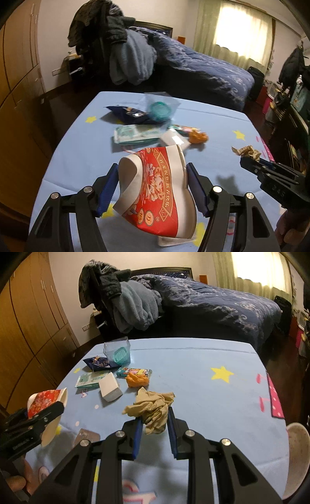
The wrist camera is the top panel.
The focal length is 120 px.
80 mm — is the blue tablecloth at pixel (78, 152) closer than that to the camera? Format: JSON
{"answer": false}
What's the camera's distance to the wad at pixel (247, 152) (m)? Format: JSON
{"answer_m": 0.153}
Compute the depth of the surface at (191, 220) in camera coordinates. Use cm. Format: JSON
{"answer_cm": 6.7}
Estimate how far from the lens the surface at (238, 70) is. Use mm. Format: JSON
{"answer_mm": 1009}
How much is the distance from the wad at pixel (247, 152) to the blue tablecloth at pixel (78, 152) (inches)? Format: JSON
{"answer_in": 11.8}
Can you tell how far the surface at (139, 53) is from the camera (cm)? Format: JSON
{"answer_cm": 59.2}
